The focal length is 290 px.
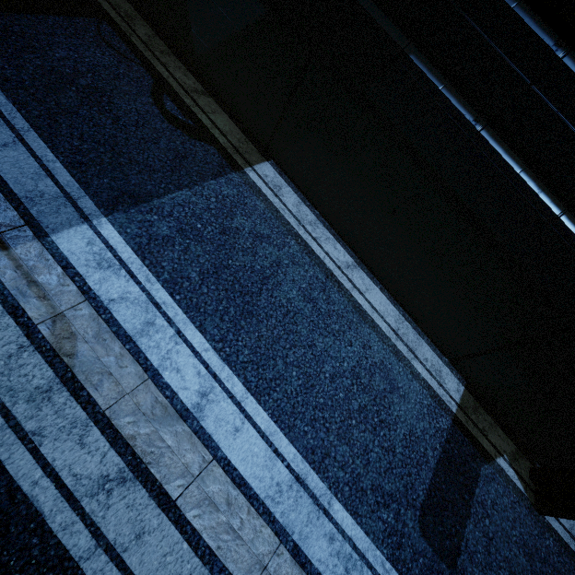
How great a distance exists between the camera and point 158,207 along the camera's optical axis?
473 centimetres

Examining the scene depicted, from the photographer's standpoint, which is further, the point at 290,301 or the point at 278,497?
the point at 290,301

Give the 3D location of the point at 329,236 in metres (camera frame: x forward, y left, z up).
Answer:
(6.24, -0.90, 1.09)

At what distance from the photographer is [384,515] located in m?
4.20

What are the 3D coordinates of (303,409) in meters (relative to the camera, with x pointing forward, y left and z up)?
(4.35, -0.24, -1.79)

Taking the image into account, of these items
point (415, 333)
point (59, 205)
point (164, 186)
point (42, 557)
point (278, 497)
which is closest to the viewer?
point (42, 557)

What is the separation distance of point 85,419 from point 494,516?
6.48 m

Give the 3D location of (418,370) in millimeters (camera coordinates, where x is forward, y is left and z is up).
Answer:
(5703, -2551, -1612)

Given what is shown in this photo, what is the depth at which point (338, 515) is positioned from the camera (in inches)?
155

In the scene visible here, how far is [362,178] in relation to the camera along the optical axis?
539 cm

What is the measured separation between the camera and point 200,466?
3.47 metres

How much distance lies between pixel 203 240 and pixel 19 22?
197 inches

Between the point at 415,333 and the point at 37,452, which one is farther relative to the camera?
the point at 415,333

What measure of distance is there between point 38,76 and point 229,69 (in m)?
3.29

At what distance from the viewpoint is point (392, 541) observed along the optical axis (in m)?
4.09

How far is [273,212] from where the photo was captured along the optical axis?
582 cm

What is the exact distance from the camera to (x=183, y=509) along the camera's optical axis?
3.24m

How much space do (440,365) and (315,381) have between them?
9.95ft

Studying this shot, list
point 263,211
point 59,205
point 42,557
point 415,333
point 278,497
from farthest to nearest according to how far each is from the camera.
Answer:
point 415,333, point 263,211, point 59,205, point 278,497, point 42,557

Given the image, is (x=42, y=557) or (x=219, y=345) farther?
(x=219, y=345)

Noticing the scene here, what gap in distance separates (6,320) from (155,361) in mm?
1622

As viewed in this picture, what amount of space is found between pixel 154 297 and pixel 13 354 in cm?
154

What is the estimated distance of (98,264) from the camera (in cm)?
396
